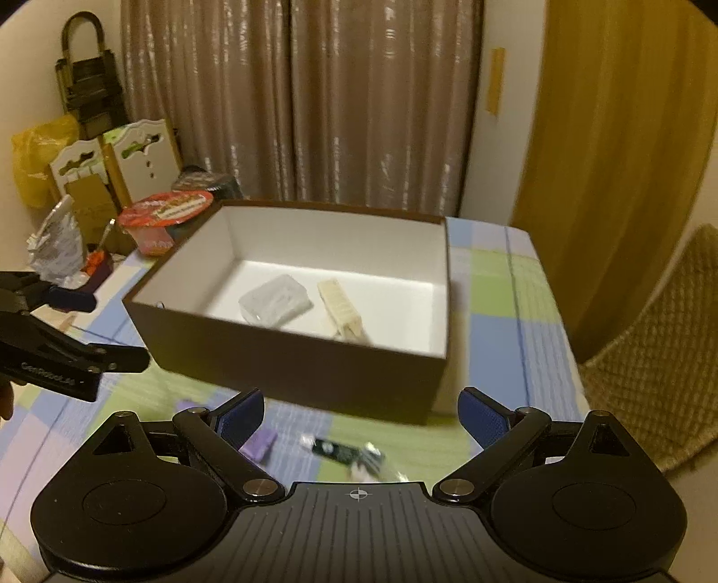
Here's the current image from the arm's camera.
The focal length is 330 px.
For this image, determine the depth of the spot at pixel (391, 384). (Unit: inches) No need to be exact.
11in
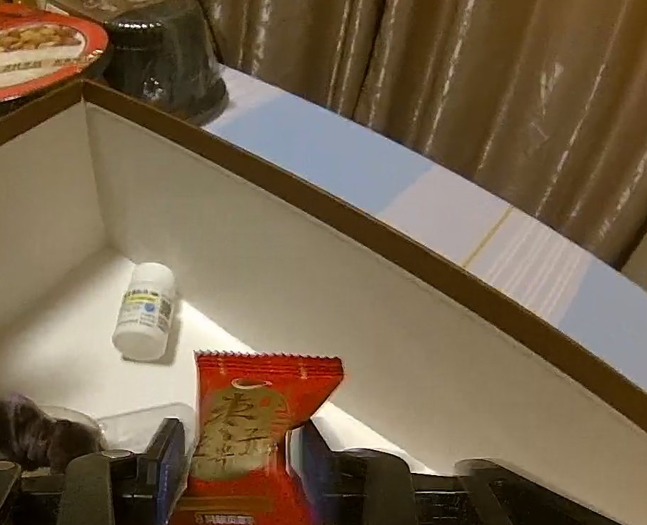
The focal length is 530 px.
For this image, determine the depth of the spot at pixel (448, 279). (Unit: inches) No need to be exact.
7in
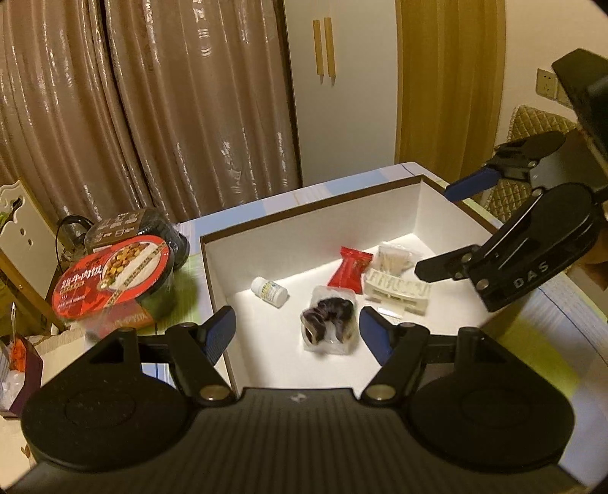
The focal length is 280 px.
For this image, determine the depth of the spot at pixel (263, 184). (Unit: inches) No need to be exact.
61in
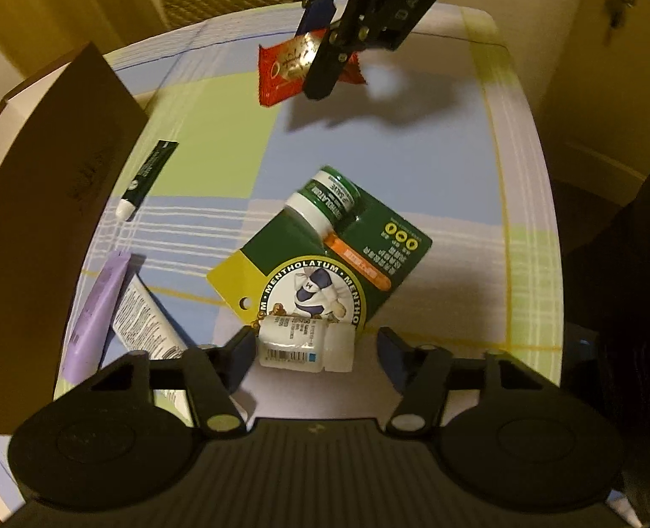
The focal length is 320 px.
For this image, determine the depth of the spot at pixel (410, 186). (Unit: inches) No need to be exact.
8in
